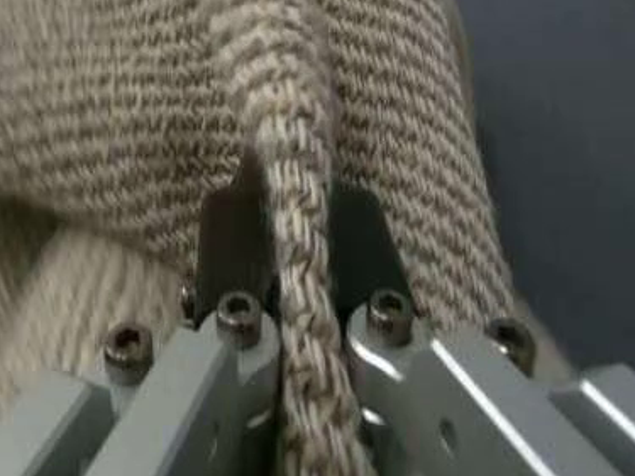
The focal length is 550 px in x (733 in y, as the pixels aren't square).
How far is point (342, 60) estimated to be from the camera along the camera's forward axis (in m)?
0.149

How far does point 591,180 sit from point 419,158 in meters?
0.157

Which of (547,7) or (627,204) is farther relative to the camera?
(547,7)

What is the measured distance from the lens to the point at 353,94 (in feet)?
0.486

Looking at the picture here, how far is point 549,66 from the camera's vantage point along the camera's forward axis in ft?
1.063

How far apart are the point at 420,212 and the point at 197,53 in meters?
0.066

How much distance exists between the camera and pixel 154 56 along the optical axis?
151mm

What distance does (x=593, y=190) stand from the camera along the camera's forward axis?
0.876 feet

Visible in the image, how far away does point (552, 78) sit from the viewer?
318 mm

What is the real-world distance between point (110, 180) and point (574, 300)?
17.9 cm

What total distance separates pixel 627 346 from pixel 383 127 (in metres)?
0.127

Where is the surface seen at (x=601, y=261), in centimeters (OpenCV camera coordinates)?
(11.2, 0.6, 24.3)

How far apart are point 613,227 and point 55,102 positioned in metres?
0.227

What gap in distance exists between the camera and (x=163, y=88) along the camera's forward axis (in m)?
0.151

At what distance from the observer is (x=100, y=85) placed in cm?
15.6

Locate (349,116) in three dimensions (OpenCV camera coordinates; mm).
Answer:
(8, -24, 147)

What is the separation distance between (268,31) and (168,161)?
0.042 meters

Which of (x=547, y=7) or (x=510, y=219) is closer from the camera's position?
(x=510, y=219)

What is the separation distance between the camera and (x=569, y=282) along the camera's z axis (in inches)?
9.37

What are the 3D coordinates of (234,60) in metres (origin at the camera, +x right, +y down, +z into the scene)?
(-0.021, -0.034, 0.135)
